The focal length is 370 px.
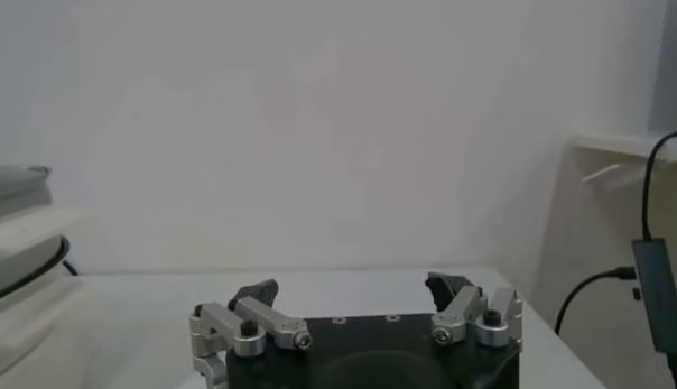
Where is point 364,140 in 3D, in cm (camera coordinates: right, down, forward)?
(4.2, -8.6, 59.6)

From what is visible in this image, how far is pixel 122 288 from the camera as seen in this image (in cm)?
59.1

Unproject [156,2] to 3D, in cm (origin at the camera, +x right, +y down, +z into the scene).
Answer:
(-27.2, -28.5, 54.5)

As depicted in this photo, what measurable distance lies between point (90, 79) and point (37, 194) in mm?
352

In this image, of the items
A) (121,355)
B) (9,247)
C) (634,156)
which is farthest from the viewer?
(634,156)

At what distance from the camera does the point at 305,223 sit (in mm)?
630

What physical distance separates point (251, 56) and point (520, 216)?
51.1 centimetres

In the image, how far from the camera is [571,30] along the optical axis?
557 millimetres

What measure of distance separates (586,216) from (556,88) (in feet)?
0.732

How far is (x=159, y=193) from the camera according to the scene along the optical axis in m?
0.616

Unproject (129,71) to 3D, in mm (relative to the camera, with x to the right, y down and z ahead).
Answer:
(-326, -192, 569)

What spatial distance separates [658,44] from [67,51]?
0.901m

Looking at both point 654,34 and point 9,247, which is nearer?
point 9,247

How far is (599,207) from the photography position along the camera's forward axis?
61.4cm

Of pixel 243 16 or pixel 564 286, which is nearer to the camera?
pixel 243 16

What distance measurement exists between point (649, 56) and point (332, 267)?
0.596 m

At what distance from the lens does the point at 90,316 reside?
0.509m

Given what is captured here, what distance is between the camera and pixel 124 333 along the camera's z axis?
46.6 centimetres

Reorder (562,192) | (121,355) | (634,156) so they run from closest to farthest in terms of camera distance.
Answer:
1. (121,355)
2. (634,156)
3. (562,192)

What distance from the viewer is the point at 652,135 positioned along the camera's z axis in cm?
56.0

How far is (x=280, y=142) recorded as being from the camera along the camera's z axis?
59.7cm

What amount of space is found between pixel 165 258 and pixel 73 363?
313 millimetres

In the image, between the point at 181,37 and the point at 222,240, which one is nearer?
the point at 181,37
